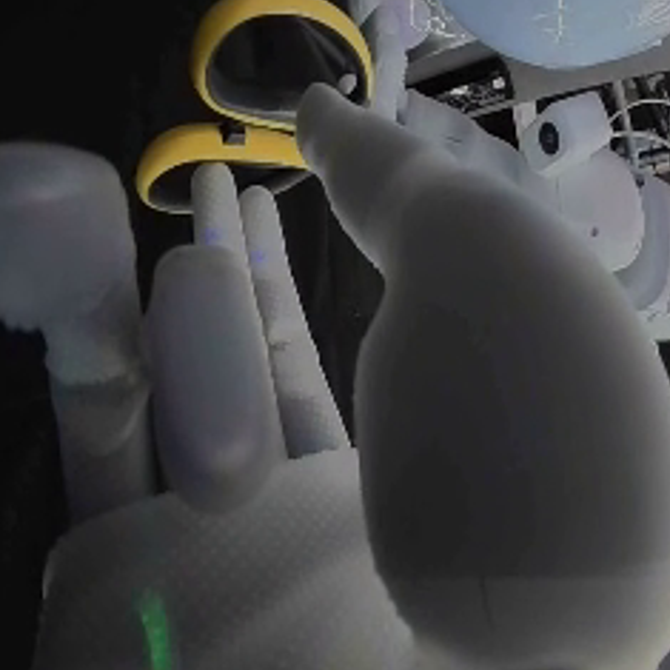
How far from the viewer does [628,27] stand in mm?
104

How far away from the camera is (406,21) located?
1.154 feet

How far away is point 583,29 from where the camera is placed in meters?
0.11

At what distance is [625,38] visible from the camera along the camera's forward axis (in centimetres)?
11.1

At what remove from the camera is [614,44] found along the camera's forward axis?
0.12 metres
